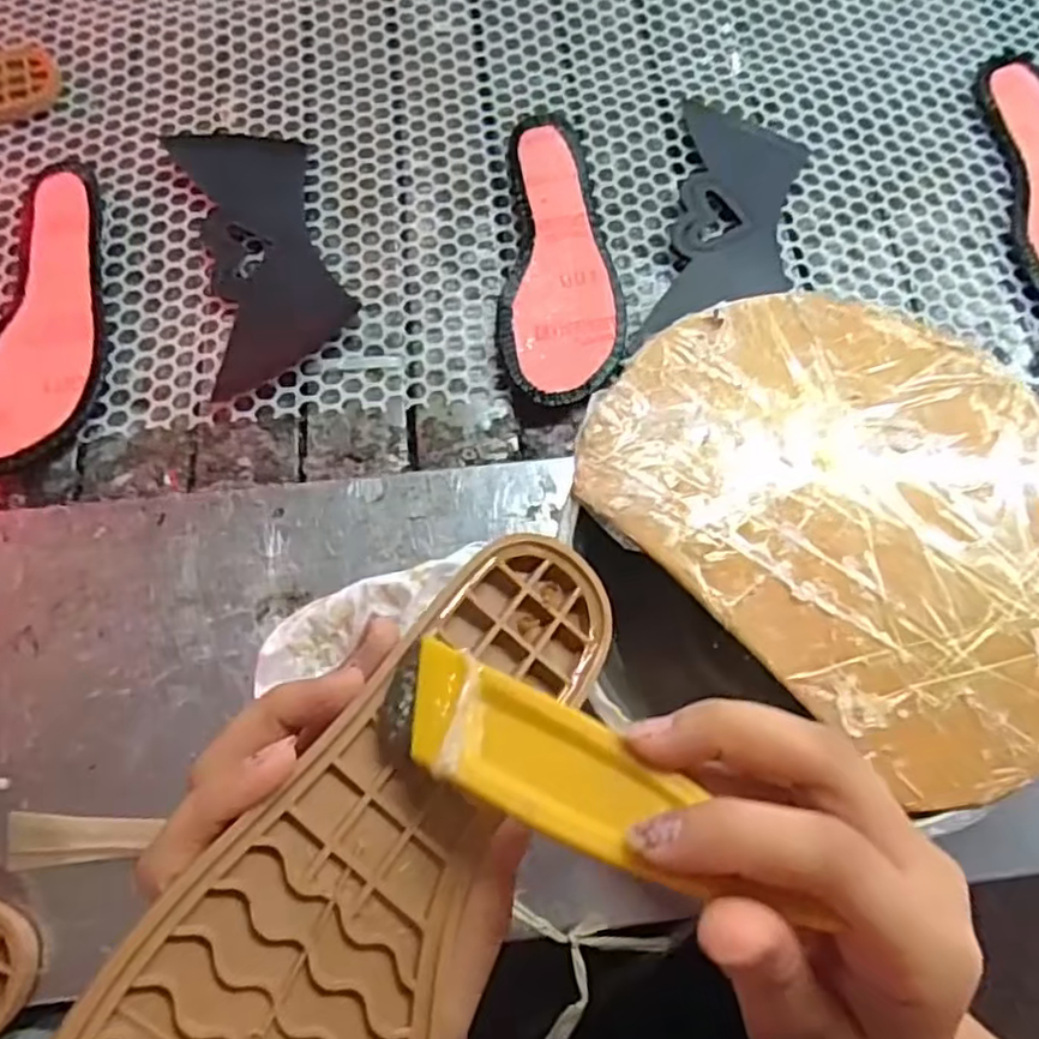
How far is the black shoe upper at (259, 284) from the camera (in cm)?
53.1
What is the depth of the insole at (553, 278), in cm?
52.7
